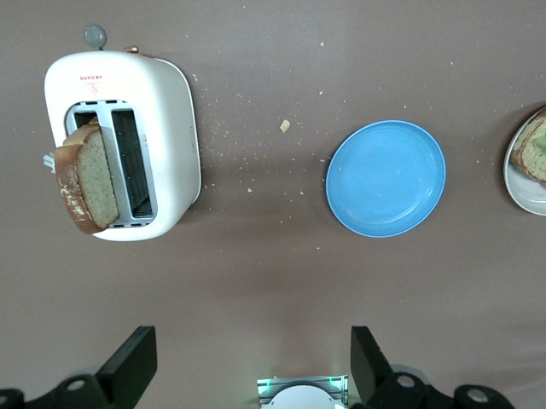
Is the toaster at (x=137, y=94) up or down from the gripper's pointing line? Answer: up
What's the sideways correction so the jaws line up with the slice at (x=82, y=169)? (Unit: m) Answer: left by 0.184
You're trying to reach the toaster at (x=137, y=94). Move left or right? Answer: left
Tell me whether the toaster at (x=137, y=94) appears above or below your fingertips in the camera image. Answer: above
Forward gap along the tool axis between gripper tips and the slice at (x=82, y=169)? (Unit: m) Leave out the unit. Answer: 0.172
